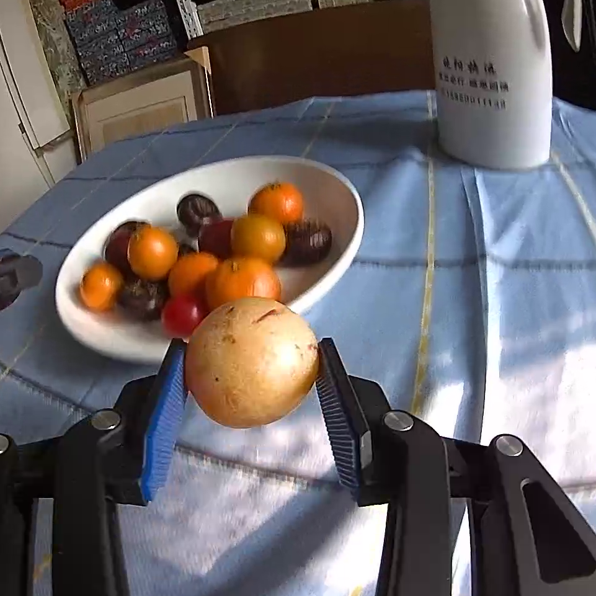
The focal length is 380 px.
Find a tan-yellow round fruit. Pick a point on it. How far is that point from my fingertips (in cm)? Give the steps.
Where the fingertips would meet: at (257, 357), depth: about 12.9 cm
Tan-yellow round fruit: at (252, 356), depth: about 10.3 cm
Ahead = object depth - fingertip depth = 10.3 - 12.9 = -2.6 cm
Right of the fingertips: about -0.2 cm
Down from the fingertips: about -0.7 cm
Straight-line distance = sqrt(ahead^2 + right^2 + down^2) = sqrt((-2.6)^2 + (-0.2)^2 + (-0.7)^2) = 2.7 cm
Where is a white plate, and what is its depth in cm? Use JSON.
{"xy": [332, 200], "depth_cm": 31.5}
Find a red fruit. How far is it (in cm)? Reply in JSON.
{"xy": [183, 312], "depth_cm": 23.5}
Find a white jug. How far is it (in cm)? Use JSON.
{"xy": [487, 7], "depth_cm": 25.1}
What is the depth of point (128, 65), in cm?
137.3
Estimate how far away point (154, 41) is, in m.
1.282
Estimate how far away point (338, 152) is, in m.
0.447
